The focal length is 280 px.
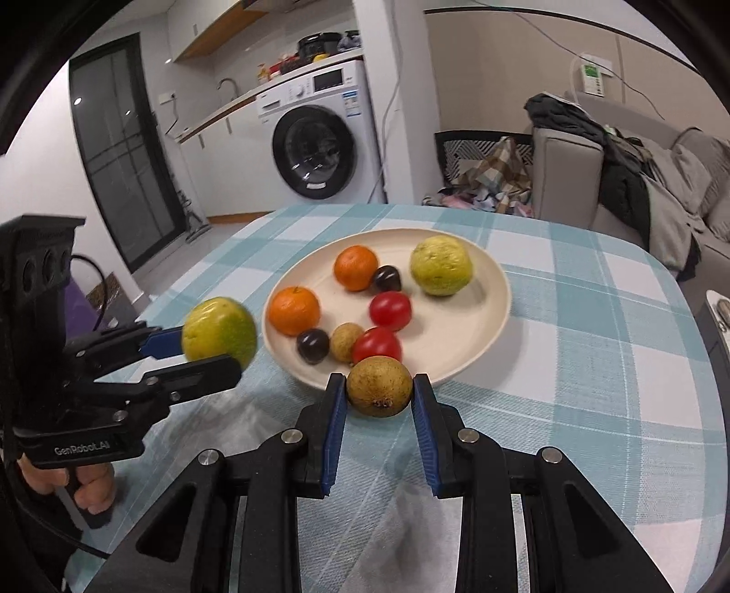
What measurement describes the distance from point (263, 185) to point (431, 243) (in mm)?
1738

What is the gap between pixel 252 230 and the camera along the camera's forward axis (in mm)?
477

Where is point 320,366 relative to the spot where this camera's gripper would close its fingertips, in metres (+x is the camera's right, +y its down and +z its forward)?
(-0.044, 0.003, 0.075)

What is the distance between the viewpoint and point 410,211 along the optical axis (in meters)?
0.410

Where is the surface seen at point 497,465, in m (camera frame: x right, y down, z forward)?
(0.032, 0.041, 0.062)

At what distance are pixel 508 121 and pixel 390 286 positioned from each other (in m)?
1.722

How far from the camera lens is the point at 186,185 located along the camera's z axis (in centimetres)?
187.4

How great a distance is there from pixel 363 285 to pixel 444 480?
0.207 m

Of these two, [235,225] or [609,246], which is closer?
[609,246]

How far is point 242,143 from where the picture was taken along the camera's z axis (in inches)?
54.25

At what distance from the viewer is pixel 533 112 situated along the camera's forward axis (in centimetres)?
68.6

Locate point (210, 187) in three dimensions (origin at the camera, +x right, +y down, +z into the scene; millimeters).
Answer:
(-1390, -1050, 1834)

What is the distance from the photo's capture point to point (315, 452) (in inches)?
2.88

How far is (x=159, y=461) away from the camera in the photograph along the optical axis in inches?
6.17

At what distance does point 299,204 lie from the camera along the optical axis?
154.1 centimetres

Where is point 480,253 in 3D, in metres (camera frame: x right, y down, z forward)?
(0.096, -0.056, 0.245)

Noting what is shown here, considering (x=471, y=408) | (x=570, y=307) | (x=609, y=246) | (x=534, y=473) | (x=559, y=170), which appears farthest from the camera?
(x=559, y=170)

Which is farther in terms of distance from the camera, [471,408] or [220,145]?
[220,145]

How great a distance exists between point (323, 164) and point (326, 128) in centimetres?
22.0

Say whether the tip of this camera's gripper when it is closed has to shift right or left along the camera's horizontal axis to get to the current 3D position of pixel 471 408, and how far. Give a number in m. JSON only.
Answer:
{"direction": "right", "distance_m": 0.059}

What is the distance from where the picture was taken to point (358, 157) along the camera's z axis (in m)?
1.148

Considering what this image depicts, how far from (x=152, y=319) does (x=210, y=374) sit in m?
0.331

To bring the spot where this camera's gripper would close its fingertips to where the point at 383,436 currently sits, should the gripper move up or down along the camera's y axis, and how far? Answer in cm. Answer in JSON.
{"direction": "down", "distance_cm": 3.9}

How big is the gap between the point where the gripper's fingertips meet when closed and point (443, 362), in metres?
0.078

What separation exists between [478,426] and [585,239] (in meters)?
0.311

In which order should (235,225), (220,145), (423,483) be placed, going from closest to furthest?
(423,483)
(220,145)
(235,225)

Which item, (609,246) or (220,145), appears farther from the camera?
(220,145)
